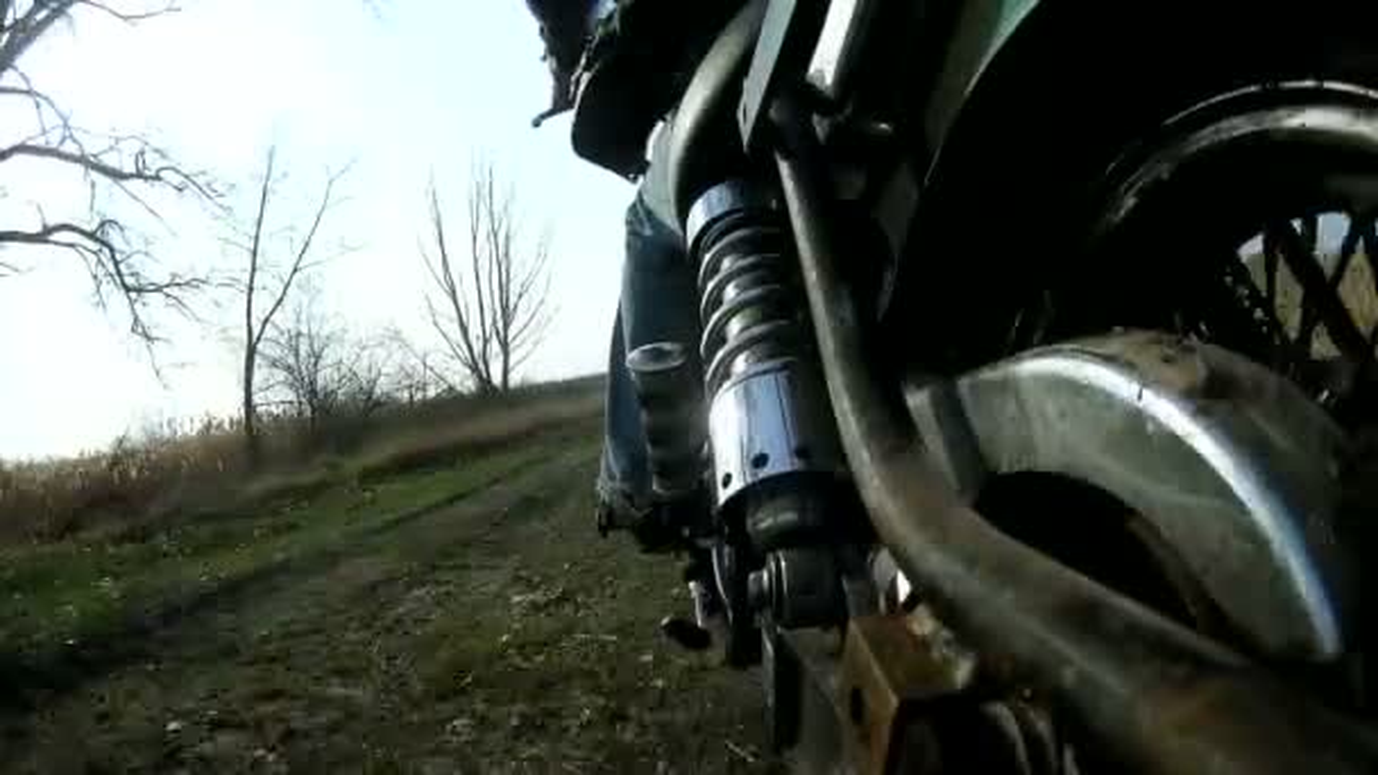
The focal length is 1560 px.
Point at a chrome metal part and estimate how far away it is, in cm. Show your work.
Position in the image: (1175, 470)
Edge pixels: (916, 388), (1351, 560)
Size in the image = √((1351 - 916)² + (560 - 388)²) = 468 px
True size ≈ 20.3 cm
Depth = focal length × true size / size in the image = 1560 × 20.3 / 468 = 67.7 cm
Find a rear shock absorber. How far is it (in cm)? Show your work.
Position in the image: (767, 404)
Edge pixels: (730, 182), (803, 622)
Size in the image = √((803 - 730)² + (622 - 182)²) = 446 px
True size ≈ 28.2 cm
Depth = focal length × true size / size in the image = 1560 × 28.2 / 446 = 98.6 cm
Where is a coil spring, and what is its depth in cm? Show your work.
Position in the image: (746, 295)
Edge pixels: (742, 370), (749, 211)
Size in the image = √((749 - 742)² + (370 - 211)²) = 159 px
True size ≈ 10.9 cm
Depth = focal length × true size / size in the image = 1560 × 10.9 / 159 = 106.9 cm
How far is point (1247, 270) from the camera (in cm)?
80.4
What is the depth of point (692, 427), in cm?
123.7
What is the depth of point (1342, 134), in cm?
66.7
